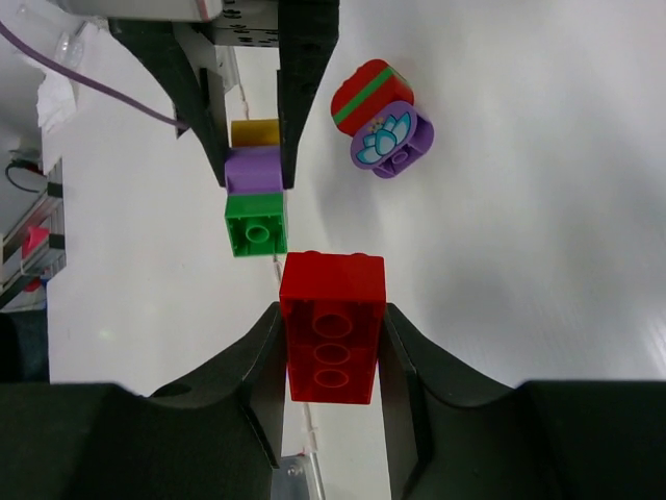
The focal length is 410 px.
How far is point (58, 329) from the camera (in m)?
0.733
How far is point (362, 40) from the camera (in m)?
0.379
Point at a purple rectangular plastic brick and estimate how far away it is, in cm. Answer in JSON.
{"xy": [253, 169], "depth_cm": 22.9}
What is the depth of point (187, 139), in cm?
53.4
